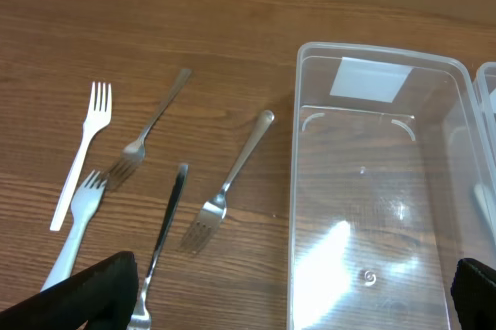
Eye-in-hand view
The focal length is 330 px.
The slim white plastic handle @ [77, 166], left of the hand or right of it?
left
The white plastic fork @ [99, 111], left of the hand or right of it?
left
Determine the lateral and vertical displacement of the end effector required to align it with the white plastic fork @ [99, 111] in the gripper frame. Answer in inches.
left: 9.2 and down: 2.0
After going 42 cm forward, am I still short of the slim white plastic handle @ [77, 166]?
no
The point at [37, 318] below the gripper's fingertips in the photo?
yes
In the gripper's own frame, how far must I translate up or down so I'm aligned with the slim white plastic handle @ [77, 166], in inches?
down: 3.7
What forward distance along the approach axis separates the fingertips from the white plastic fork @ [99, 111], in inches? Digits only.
11.5
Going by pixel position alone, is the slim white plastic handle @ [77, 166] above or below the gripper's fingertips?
above
